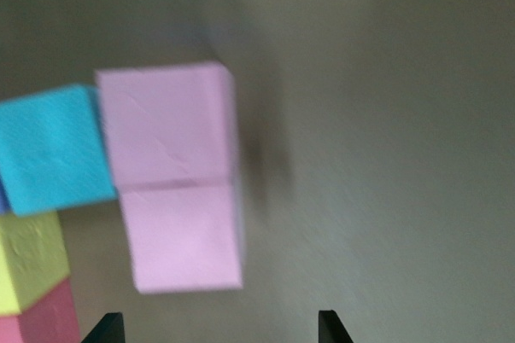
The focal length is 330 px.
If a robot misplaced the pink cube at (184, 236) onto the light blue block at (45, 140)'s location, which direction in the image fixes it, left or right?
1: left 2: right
2

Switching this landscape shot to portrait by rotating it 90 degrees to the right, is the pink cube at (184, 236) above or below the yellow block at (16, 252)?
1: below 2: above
1

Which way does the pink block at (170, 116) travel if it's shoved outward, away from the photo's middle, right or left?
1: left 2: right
1

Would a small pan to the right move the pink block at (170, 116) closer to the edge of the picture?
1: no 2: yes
2

